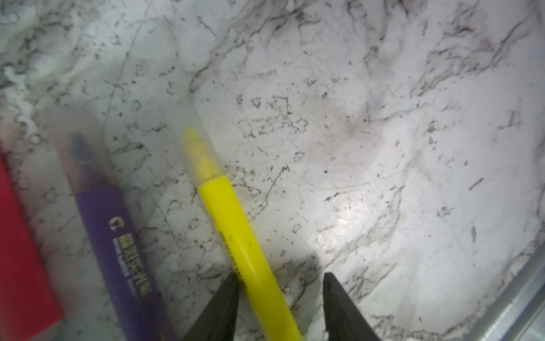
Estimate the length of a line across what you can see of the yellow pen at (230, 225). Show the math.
True span ~ 1.4 cm
Opposite edges: (218, 232), (246, 218)
Span in pixels = sqrt((246 - 218)**2 + (232 - 218)**2) = 31 px
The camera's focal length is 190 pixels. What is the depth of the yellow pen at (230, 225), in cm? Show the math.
Distance from the camera = focal length * true span / span in pixels = 190 * 1.4 / 31 = 8.6 cm
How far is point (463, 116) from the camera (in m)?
0.12
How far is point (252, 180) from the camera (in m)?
0.10
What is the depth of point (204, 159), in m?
0.10
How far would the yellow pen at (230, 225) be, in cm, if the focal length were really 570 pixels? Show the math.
Distance from the camera = focal length * true span / span in pixels = 570 * 1.4 / 31 = 25.7 cm
